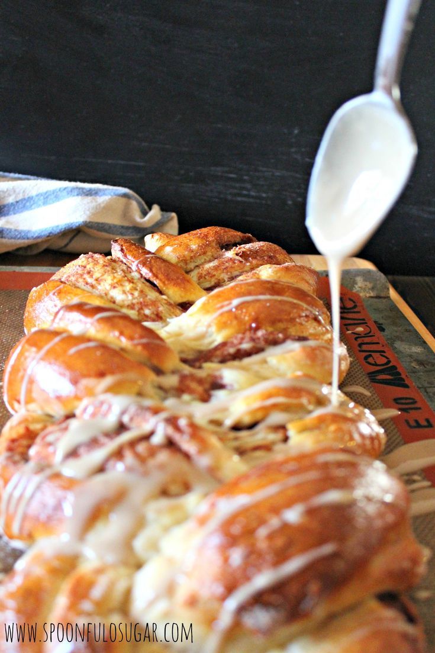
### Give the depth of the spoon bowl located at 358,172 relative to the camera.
35.5 cm.

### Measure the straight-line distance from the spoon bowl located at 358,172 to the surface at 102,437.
13.5 cm.

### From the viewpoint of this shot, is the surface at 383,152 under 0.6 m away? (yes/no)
Yes.

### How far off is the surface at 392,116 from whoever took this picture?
33.8 cm.

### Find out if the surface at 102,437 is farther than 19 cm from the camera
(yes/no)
Yes.

